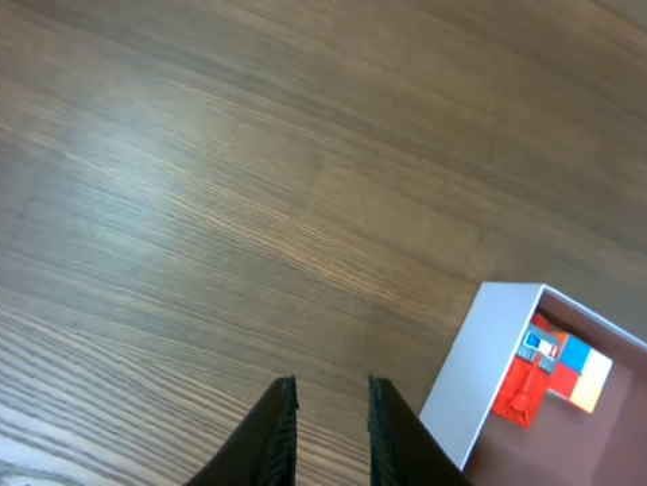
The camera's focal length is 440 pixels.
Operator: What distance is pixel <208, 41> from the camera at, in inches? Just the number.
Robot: 15.4
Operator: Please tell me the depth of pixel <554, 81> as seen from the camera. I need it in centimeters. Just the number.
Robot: 43.7
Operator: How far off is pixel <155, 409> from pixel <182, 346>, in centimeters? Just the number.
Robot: 5.5
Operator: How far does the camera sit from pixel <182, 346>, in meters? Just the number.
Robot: 0.366
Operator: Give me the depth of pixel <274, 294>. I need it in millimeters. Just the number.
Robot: 380
